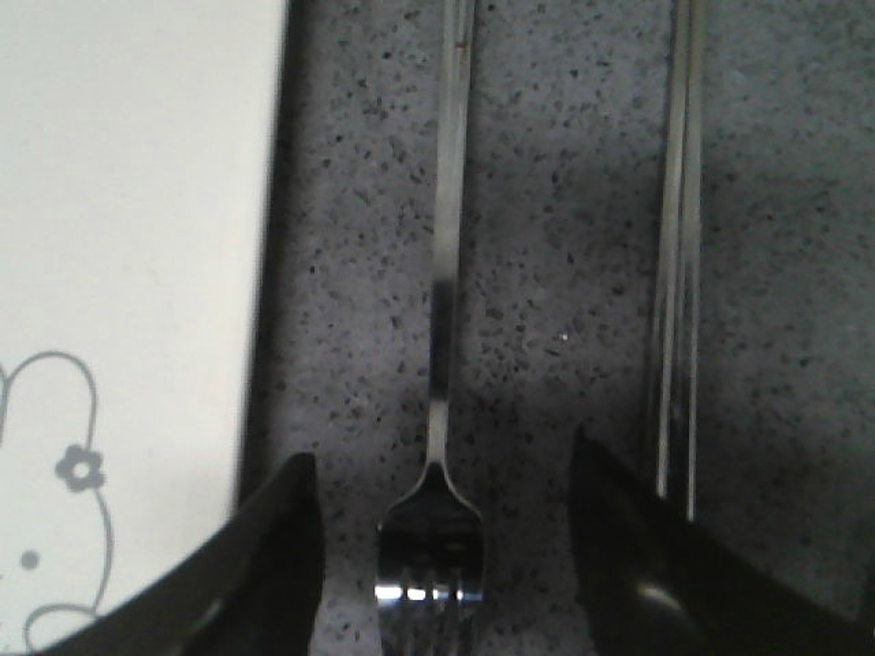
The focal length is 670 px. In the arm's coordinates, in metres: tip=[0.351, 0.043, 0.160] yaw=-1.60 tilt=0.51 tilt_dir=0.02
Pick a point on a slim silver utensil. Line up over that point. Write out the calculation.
Slim silver utensil: at (429, 563)
Where the gripper would land: (454, 476)
Error right in the picture: about -0.005 m
Error up in the picture: about -0.018 m
Picture right, in the arm's axes = (cos(yaw), sin(yaw)) = (cos(-1.60), sin(-1.60)) = (-0.029, -1.000)
Picture up, in the arm's axes = (-sin(yaw), cos(yaw)) = (1.000, -0.029)
Move = error right * picture right + error up * picture up = -0.005 * (-0.029, -1.000) + (-0.018) * (1.000, -0.029) = (-0.018, 0.006) m
Target = tip + move = (0.351, 0.043) + (-0.018, 0.006) = (0.333, 0.049) m
Distance to move = sqrt((-0.018)^2 + 0.006^2) = 0.019 m
Lined up before moving (within 0.02 m)? 0.019 < 0.02, so yes
